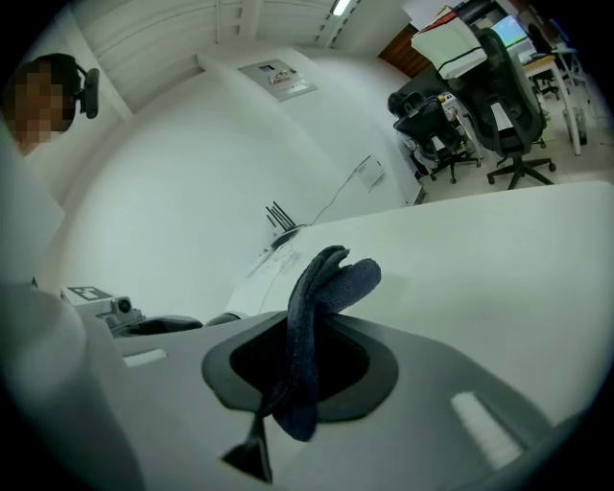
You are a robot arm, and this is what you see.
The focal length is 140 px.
At what distance from the camera does the cloth near (316,308) appear? Tell me briefly.
From the viewpoint of this photo, the cloth near (316,308) is 8.8 centimeters away.
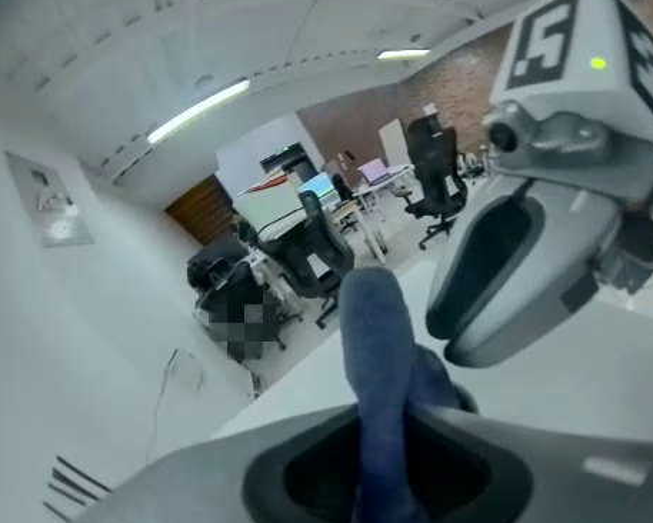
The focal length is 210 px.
At what distance from the camera does the surface at (347,122) appear? Tell me briefly.
From the viewpoint of this photo, the surface at (347,122) is 508.4 centimeters away.
